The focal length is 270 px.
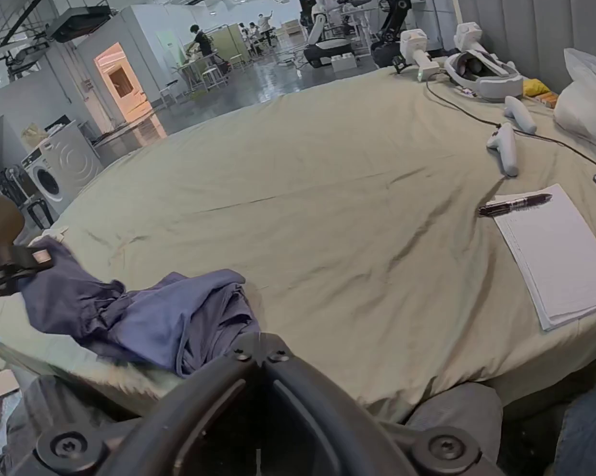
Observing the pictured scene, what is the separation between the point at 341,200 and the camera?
1.486 ft

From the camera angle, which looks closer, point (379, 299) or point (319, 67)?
point (379, 299)

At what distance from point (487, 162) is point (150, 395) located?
63.7 cm

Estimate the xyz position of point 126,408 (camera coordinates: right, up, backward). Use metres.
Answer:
(-0.256, -0.278, -0.318)

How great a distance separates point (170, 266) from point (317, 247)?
0.854ft

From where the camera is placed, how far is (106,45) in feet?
15.09

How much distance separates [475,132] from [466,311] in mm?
424

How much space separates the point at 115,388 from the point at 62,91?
27.711 ft

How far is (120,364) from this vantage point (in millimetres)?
308

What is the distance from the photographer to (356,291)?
322 mm

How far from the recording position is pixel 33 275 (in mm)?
235

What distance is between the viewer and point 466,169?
416mm

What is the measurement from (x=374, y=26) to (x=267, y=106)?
12.321ft

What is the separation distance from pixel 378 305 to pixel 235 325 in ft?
0.56

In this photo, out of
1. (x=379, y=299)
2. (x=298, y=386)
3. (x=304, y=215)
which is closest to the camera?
(x=298, y=386)

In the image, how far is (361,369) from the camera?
10.00 inches

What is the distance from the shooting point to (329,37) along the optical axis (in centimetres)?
338.1

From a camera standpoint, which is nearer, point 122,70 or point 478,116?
point 478,116

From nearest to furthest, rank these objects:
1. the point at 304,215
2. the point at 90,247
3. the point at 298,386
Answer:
the point at 298,386, the point at 304,215, the point at 90,247

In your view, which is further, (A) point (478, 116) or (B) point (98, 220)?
(B) point (98, 220)

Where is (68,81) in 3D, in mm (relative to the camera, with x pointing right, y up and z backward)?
(-5887, 4035, -4538)

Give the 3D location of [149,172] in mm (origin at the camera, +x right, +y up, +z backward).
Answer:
(-525, 230, -854)

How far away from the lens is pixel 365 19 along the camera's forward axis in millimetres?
3133
